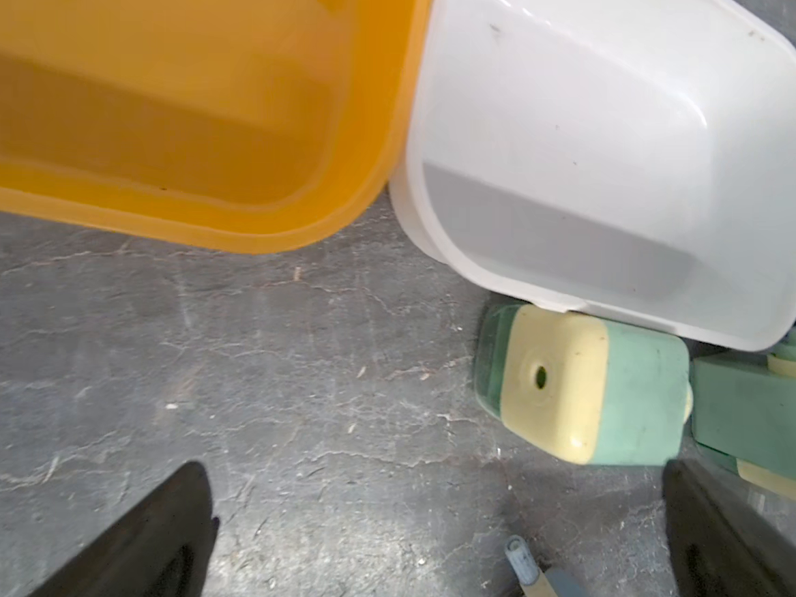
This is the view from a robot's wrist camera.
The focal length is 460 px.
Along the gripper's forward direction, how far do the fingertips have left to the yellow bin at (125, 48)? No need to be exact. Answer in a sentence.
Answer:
In the gripper's forward direction, the gap from the tips to the yellow bin at (125, 48) measures 13 centimeters.
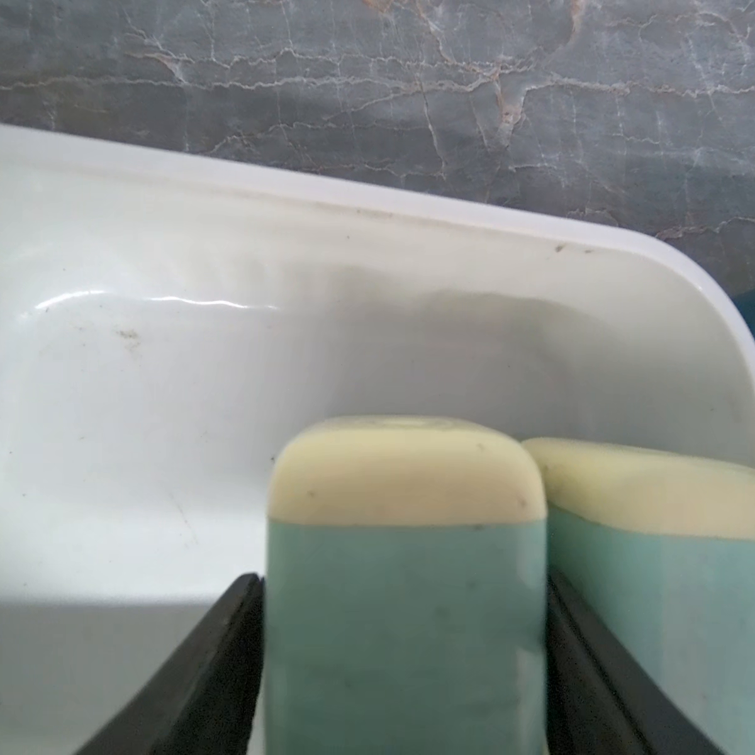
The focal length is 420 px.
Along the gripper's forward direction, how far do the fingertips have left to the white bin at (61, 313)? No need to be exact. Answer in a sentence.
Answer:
In the gripper's forward direction, the gap from the tips to the white bin at (61, 313) measures 7 centimeters.
